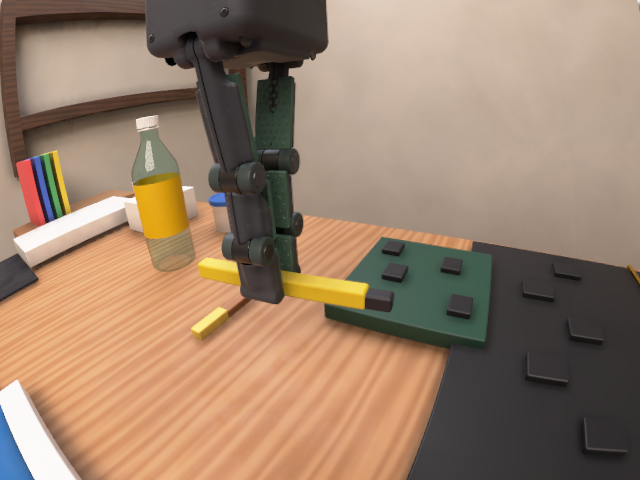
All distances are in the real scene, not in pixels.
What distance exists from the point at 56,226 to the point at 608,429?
0.90 meters

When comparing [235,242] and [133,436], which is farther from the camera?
[133,436]

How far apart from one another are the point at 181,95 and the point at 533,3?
1318mm

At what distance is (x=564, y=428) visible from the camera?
0.526ft

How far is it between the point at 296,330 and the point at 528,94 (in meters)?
1.12

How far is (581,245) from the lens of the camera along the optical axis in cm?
98.1

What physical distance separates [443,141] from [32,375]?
1287mm

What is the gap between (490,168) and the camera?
107.3cm

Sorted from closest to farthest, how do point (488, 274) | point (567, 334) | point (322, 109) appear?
point (567, 334) < point (488, 274) < point (322, 109)

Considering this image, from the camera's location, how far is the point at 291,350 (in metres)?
0.29

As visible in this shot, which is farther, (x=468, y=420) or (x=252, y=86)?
(x=252, y=86)

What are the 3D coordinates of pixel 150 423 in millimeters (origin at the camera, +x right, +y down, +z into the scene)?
(-135, 146, 206)

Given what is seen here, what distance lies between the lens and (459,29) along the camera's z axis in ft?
3.01

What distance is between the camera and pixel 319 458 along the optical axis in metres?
0.19

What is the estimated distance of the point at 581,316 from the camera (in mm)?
267

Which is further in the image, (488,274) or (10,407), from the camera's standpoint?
(488,274)

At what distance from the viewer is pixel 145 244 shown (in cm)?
53.6

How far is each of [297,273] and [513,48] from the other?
3.845ft

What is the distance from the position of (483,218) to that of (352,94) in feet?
2.35

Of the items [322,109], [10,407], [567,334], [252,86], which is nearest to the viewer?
[10,407]

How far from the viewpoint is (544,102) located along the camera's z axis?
87.8 centimetres

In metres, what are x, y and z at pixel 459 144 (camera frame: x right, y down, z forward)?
(0.518, -0.354, 1.098)

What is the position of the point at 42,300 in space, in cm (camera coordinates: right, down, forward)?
(-42.1, 9.2, 36.2)
